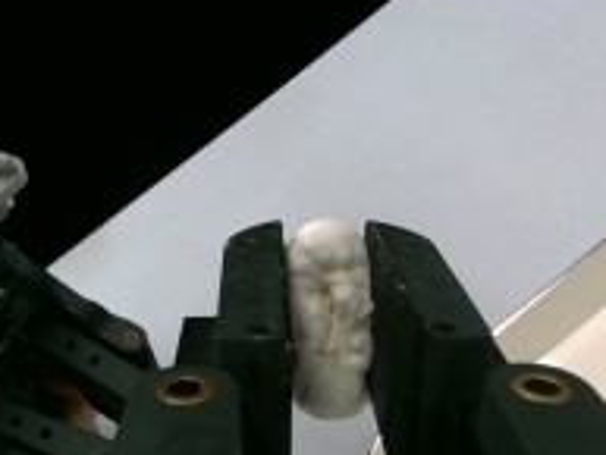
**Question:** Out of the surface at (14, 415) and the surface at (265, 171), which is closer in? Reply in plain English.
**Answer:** It looks like the surface at (14, 415) is nearer.

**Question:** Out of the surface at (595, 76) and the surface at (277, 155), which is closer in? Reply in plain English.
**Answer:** It looks like the surface at (595, 76) is nearer.

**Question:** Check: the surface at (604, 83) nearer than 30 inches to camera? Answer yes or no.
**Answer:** Yes.

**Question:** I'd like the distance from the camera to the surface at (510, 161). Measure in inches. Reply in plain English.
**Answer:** Around 12.7 inches.

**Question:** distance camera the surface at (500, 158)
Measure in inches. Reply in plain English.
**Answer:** 13.0 inches, roughly.

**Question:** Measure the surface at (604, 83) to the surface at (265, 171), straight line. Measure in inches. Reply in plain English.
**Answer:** 8.2 inches or so.

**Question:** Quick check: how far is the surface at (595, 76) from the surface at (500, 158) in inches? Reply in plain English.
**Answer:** I'd say 2.4 inches.

